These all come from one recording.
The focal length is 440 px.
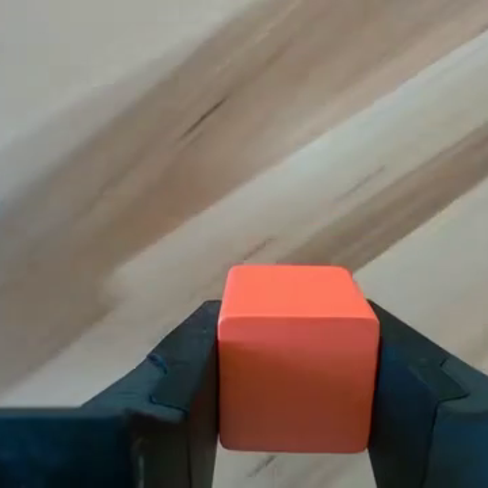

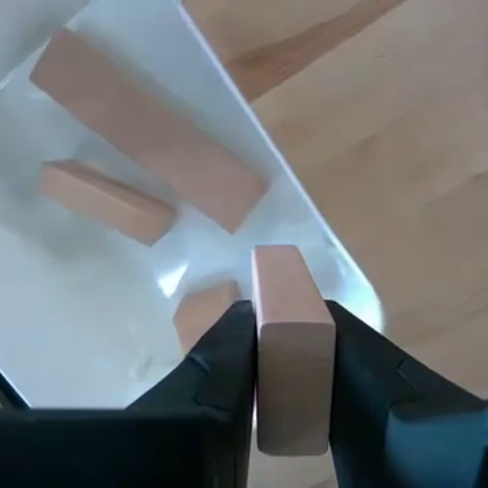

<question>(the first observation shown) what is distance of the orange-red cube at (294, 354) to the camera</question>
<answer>8.1 cm</answer>
